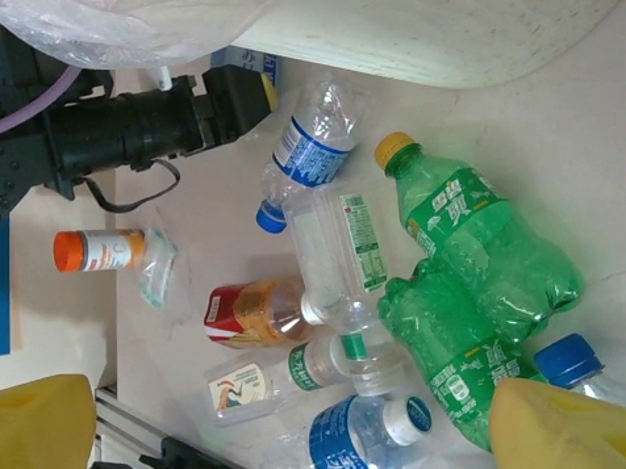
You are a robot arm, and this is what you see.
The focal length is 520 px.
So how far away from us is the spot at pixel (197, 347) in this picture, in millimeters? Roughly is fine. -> 612 millimeters
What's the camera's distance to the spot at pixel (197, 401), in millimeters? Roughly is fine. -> 613 millimeters
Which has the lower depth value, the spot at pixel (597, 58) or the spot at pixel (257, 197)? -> the spot at pixel (597, 58)
